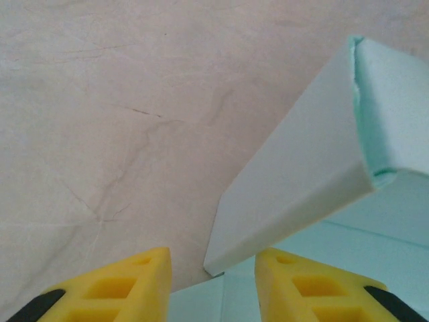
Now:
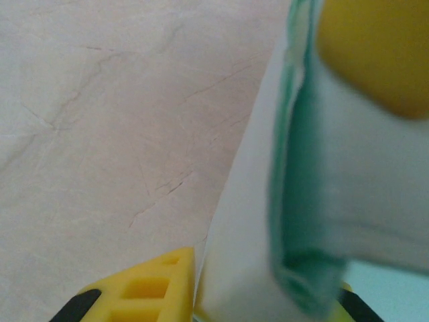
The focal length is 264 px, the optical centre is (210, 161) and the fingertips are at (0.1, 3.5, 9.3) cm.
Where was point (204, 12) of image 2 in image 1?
[252, 76]
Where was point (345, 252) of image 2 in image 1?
out of view
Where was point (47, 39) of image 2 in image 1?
[91, 94]
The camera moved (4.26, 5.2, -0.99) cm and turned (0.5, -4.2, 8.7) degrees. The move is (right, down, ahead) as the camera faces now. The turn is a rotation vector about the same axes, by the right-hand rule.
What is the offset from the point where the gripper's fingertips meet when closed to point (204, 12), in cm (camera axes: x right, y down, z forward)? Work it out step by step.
Same point in image 1: (252, 76)
Lens distortion: small
Corrected for the turn = (252, 76) rotated by (-0.5, 4.2, -8.7) degrees = (258, 71)
Disparity in y = 71 - 12 = 59 px
Pixels from centre = 71 - 161 = -90 px
Depth = (focal length * move down - pixels from centre * move ahead) / disparity = (264 * 5.2 - (-90) * (-0.99)) / 59 = (1372.8 - 89.1) / 59 = 1283.7 / 59 = 21.8 cm
Right of the camera ~ -0.5 cm
Down from the camera ~ -12.5 cm
Offset = (right, down, depth) - fingertips = (-0.5, -12.5, 21.8) - (0.1, 3.5, 9.3) = (-0.6, -16.0, 12.5) cm
Is that point where the fingertips would close? no
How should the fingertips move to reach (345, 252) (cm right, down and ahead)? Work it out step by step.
Same point in image 1: out of view, so can't triangulate
Depth by eye ~ 11.2 cm
Right of the camera = (x - centre x) * depth / focal length = (345 - 210) * 11.2 / 264 = 5.7 cm
Down from the camera = (y - centre y) * depth / focal length = (252 - 161) * 11.2 / 264 = 3.9 cm
Offset = (right, down, depth) - fingertips = (5.7, 3.9, 11.2) - (0.1, 3.5, 9.3) = (5.6, 0.4, 1.9) cm
Is that point where the fingertips would close? no
